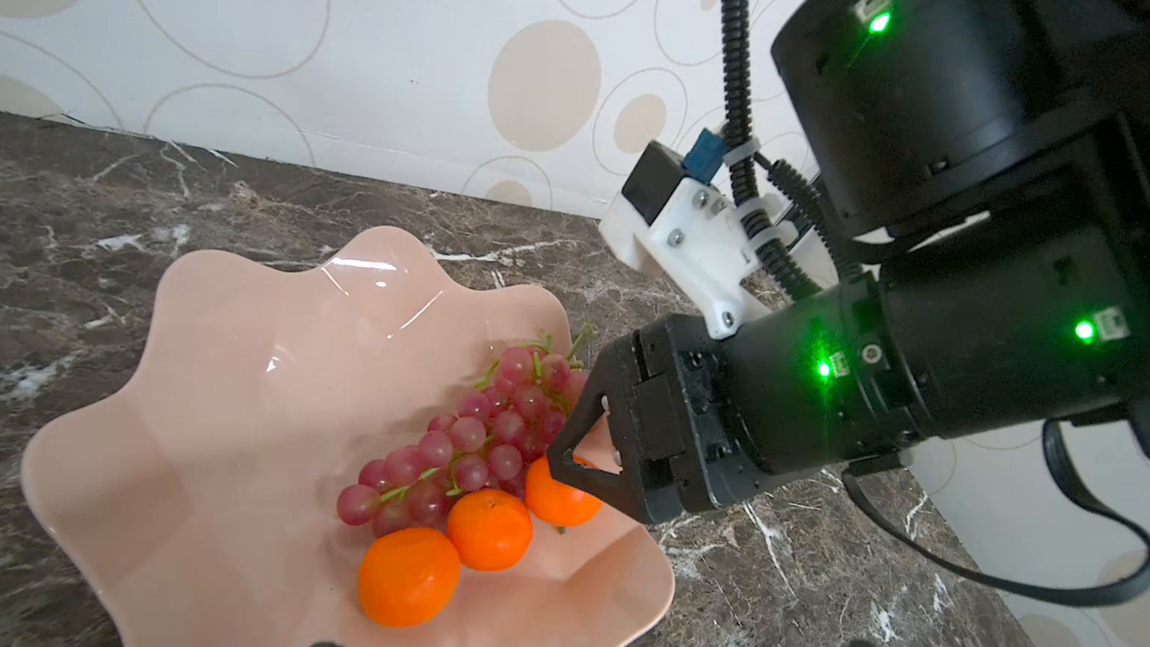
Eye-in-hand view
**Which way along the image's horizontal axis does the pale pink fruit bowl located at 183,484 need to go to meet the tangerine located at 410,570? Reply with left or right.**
Right.

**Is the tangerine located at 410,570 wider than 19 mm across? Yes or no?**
Yes.

